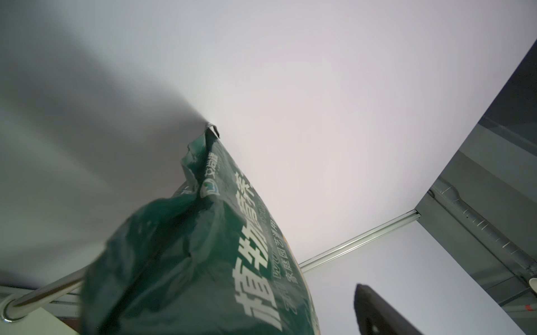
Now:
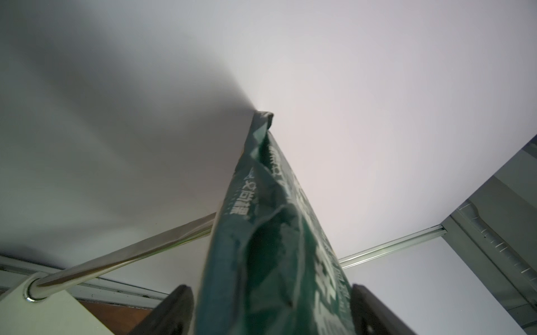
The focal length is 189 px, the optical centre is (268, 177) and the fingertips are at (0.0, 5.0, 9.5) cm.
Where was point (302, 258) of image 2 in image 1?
[216, 231]
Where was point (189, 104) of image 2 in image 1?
[144, 122]
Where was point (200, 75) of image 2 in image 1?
[149, 96]
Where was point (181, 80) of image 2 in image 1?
[132, 101]
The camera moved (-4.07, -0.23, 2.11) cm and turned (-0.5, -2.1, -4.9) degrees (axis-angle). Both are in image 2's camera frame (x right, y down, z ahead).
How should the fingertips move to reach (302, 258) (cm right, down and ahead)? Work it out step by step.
Match in image 1: (216, 231)
Lens distortion: small
Corrected for the turn = (216, 231) rotated by (0.5, 2.1, 4.9) degrees = (219, 224)
Parallax in x = 219 - 302 = -83 px
Pixels from centre = 219 - 268 = -49 px
Depth = (focal length * move right - pixels from centre * move ahead) / parallax = (189 * (-4.07) - (-49) * 2.11) / (-83) = (-769.23 - (-103.39)) / (-83) = -665.84 / (-83) = 8.0 cm
Right of the camera ≈ 1.4 cm
Down from the camera ≈ 3.2 cm
From the fingertips = (right, down, depth) - fingertips = (1.4, 3.2, 8.0) - (0.0, 5.0, 9.5) = (1.4, -1.8, -1.5) cm
If I closed now, would that point be between the fingertips? no
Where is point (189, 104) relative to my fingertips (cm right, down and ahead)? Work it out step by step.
Match in image 1: (144, 122)
Lens distortion: small
Corrected for the turn = (144, 122) rotated by (0.5, 2.1, 4.9) degrees = (158, 112)
Parallax in x = 158 - 189 = -31 px
Pixels from centre = 158 - 268 = -110 px
Depth = (focal length * move right - pixels from centre * move ahead) / parallax = (189 * (-4.07) - (-110) * 2.11) / (-31) = (-769.23 - (-232.1)) / (-31) = -537.13 / (-31) = 17.3 cm
Right of the camera ≈ -7.2 cm
Down from the camera ≈ -6.3 cm
From the fingertips = (right, down, depth) - fingertips = (-7.2, -6.3, 17.3) - (0.0, 5.0, 9.5) = (-7.2, -11.3, 7.8) cm
If I closed now, would that point be between the fingertips? no
